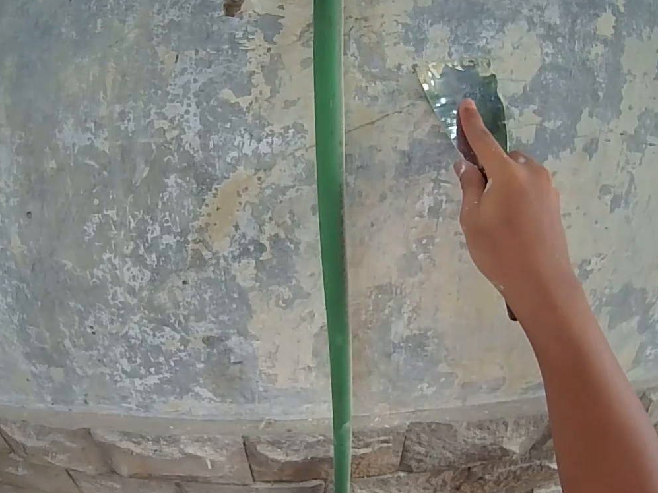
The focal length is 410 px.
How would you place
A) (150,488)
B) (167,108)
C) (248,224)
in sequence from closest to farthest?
(167,108) < (248,224) < (150,488)

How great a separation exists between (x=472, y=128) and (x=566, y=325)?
149mm

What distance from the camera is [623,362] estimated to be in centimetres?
44.8

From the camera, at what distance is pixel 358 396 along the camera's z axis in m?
0.43

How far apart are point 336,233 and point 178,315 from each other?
0.602 ft

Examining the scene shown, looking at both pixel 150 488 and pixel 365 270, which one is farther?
pixel 150 488

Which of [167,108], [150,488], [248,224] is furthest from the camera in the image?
[150,488]

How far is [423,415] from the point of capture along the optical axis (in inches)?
17.46

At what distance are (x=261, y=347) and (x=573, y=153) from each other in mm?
357

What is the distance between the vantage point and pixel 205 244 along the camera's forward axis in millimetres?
340

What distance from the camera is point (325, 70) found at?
0.25 metres

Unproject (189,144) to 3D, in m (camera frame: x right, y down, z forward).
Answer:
(-0.110, -0.083, 0.302)

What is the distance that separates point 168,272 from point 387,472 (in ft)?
1.22

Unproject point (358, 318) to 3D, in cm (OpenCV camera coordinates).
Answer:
(2.9, 6.9, 38.5)

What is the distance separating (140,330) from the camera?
0.37m

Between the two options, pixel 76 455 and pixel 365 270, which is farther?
pixel 76 455

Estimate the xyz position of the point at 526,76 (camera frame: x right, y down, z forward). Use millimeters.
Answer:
(163, -150, 294)

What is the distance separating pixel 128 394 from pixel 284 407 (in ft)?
0.61

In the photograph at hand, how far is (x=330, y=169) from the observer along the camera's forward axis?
10.71 inches

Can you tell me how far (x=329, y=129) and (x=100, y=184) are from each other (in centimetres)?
20.2

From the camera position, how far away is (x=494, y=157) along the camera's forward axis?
24.9cm

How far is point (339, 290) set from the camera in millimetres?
309
